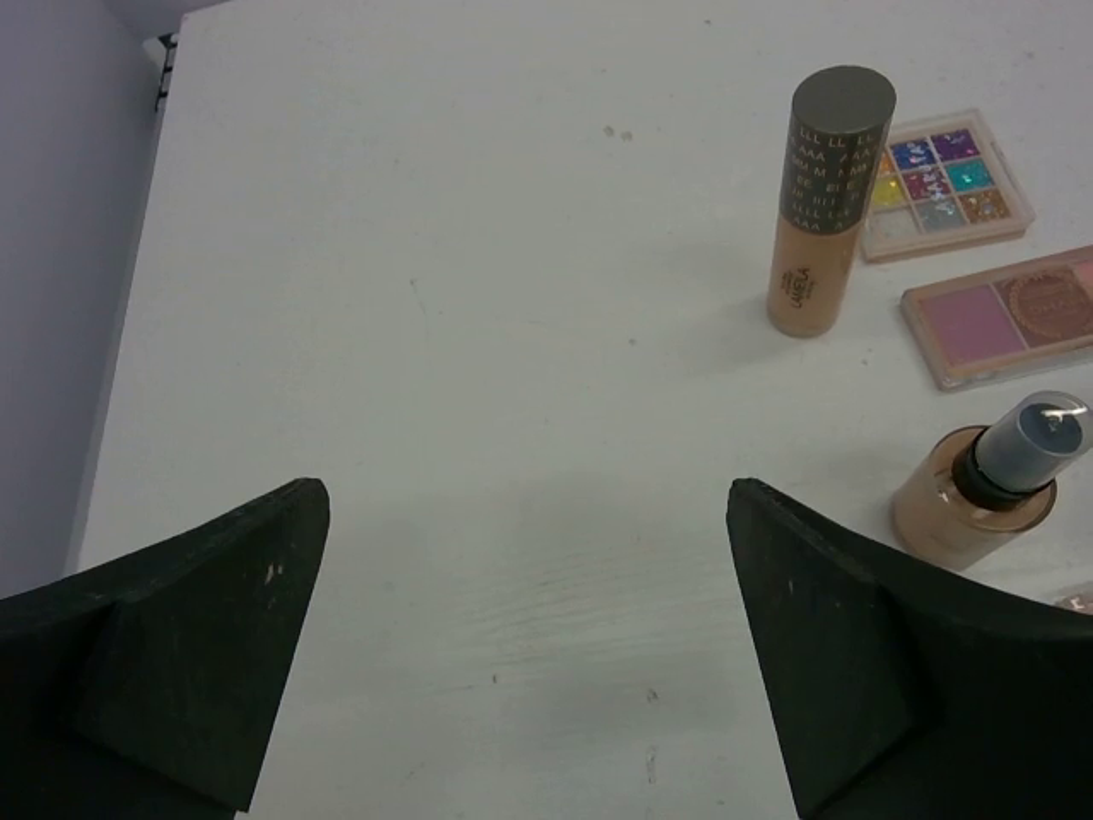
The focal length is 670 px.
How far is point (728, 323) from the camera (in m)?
0.30
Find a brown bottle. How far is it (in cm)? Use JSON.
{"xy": [841, 118], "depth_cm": 20.1}
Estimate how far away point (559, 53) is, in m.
0.41
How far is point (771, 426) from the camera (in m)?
0.28
